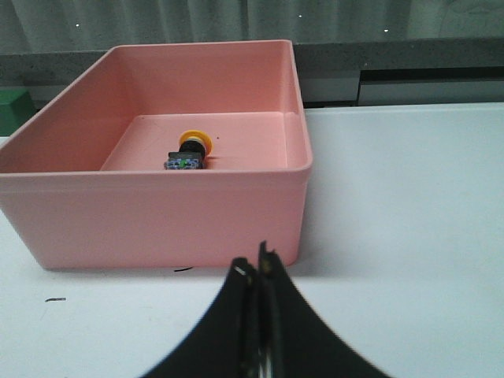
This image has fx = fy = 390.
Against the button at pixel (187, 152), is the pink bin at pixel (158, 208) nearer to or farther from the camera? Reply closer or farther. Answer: closer
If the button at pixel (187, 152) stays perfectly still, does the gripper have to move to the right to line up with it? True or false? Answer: false
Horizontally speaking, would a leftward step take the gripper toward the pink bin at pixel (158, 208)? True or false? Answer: true
